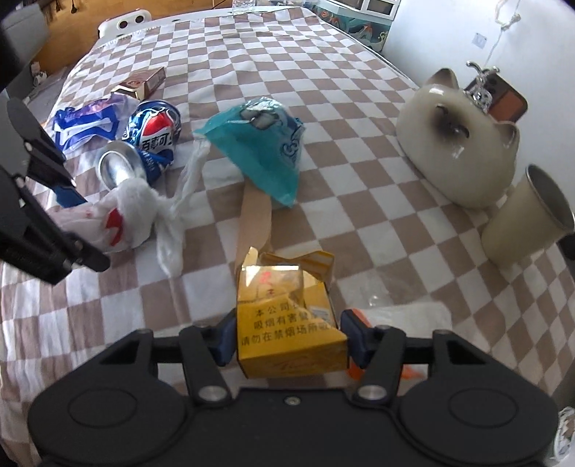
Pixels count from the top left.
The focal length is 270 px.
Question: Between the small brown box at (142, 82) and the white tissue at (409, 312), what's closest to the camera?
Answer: white tissue

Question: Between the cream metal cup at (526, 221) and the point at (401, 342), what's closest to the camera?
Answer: point at (401, 342)

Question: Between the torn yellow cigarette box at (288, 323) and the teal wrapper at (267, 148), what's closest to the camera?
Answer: torn yellow cigarette box

